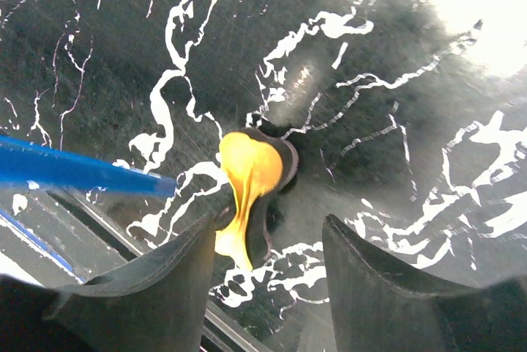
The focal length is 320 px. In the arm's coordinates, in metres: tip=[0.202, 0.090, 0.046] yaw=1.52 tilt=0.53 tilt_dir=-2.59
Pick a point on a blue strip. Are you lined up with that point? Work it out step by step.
Blue strip: at (29, 235)
Where the gripper would land: (260, 210)
Gap right in the picture ≈ -0.236 m
Gap up in the picture ≈ -0.088 m
Picture right, in the arm's axes = (cos(yaw), sin(yaw)) = (cos(1.52), sin(1.52)) = (0.051, 0.999)
Picture up, in the arm's axes = (-sin(yaw), cos(yaw)) = (-0.999, 0.051)
Move = gap right · picture right + gap up · picture up = -0.236 · (0.051, 0.999) + (-0.088) · (-0.999, 0.051) = (0.076, -0.240) m
New position = tip + move = (0.202, 0.090) + (0.076, -0.240) = (0.278, -0.150) m
Distance to move = √(0.076² + (-0.240)²) = 0.252 m
Lined up (within 0.02 m)? 0.252 ≥ 0.02, so no
